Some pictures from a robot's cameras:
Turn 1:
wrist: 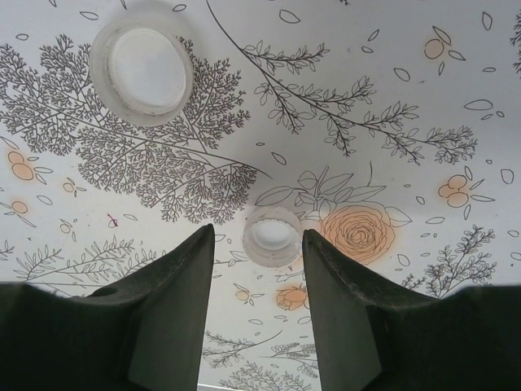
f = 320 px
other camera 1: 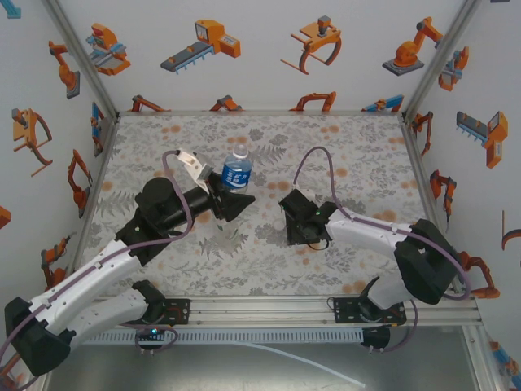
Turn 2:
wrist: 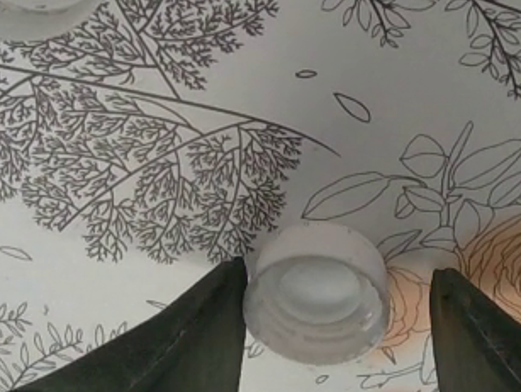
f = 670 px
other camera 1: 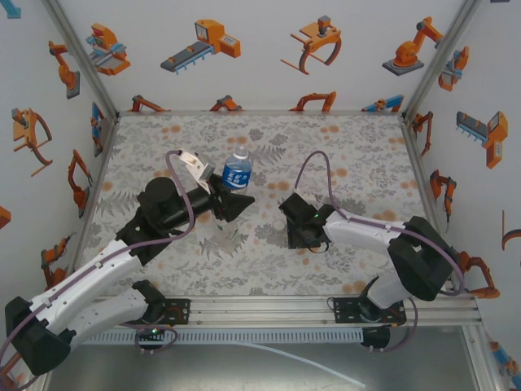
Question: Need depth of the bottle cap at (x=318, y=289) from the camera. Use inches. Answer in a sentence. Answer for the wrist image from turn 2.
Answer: The camera sees the bottle cap at (x=318, y=289) at a depth of 5.7 inches.

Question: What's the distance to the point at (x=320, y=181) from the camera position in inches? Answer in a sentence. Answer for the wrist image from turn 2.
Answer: The z-distance from the camera to the point at (x=320, y=181) is 5.5 inches.

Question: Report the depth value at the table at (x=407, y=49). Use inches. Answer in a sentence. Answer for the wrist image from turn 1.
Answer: The table at (x=407, y=49) sits 5.0 inches from the camera.

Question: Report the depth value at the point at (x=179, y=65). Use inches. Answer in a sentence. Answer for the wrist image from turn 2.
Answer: The distance from the camera to the point at (x=179, y=65) comes out to 5.3 inches.

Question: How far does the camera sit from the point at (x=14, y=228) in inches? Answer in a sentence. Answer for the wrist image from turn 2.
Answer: The point at (x=14, y=228) appears at a camera distance of 6.3 inches.

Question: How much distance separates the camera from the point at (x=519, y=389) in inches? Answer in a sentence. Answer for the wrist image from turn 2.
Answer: The estimated depth of the point at (x=519, y=389) from the camera is 3.0 inches.

